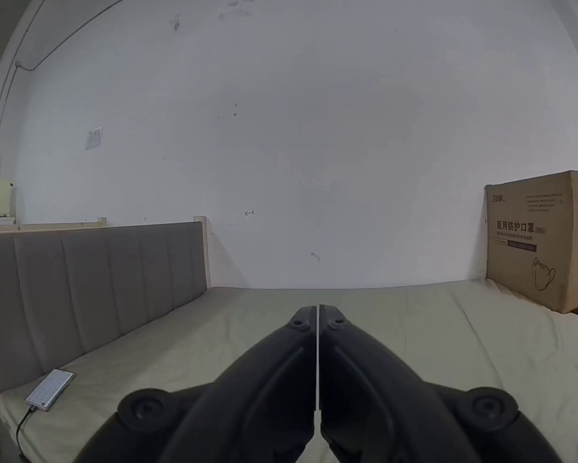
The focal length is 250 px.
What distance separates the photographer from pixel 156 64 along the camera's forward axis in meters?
1.315

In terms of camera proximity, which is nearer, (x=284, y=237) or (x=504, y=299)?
(x=504, y=299)

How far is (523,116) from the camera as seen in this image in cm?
87.4

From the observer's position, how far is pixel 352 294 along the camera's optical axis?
106.3cm

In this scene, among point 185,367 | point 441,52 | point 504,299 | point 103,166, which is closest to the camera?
point 185,367

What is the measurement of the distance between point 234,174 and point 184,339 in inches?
33.18

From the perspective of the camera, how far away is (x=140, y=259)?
2.576ft

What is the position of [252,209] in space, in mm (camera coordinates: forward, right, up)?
(1240, -187, 108)

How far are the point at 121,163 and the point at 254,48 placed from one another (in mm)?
1152

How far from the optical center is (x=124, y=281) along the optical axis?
27.55 inches

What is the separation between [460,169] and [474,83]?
54.5cm

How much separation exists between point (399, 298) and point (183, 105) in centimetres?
155.8

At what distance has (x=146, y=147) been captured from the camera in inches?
53.39

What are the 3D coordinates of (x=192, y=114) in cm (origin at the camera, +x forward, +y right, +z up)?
(127.5, -58.3, 66.5)

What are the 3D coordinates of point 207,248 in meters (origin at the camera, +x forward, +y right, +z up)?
(1.307, -0.444, -0.099)

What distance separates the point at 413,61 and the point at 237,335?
1.520 metres

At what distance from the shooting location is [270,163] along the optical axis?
1.203 meters

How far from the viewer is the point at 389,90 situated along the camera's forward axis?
104.8cm

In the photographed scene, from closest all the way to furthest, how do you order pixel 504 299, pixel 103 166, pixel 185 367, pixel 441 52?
pixel 185 367 → pixel 504 299 → pixel 441 52 → pixel 103 166

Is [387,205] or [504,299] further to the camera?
[387,205]

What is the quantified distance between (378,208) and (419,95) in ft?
2.124

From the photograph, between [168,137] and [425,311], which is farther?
[168,137]

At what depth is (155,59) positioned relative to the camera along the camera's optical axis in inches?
51.82
